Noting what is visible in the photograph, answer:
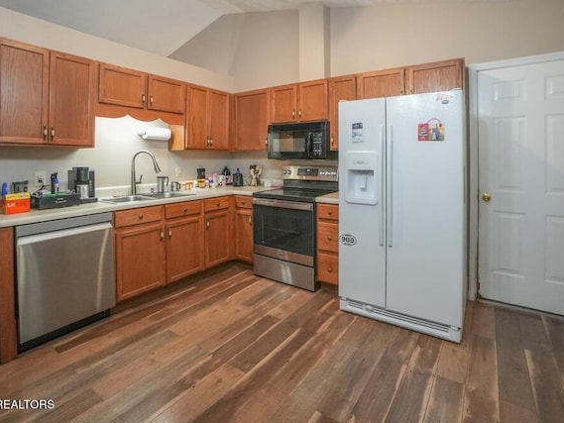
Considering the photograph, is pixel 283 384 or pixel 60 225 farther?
pixel 60 225

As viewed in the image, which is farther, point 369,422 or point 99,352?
point 99,352

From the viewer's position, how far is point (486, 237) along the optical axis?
289 cm

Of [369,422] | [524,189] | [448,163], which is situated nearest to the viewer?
[369,422]

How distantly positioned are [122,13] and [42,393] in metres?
3.09

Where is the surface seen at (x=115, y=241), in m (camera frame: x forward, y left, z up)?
(2.62, 1.32, -0.24)

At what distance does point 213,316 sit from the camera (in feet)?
8.78

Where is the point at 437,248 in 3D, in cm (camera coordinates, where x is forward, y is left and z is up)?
(232, -109, -26)

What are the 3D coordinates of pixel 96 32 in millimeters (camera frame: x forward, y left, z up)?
(3042, 1701, 1647)

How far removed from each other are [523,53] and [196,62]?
336 centimetres

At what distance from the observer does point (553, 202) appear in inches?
102

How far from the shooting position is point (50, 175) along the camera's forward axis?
9.00ft

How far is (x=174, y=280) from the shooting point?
312 centimetres

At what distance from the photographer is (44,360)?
2.08 meters

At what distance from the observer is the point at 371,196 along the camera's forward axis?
2.59 metres

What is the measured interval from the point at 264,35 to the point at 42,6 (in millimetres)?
2328

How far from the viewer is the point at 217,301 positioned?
2.97 meters

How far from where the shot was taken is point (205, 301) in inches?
117

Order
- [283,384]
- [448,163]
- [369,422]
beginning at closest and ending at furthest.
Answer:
[369,422]
[283,384]
[448,163]

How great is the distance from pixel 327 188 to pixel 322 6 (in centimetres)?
193

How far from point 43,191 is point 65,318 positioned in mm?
1052

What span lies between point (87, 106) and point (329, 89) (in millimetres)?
2236

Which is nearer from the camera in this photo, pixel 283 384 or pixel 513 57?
pixel 283 384
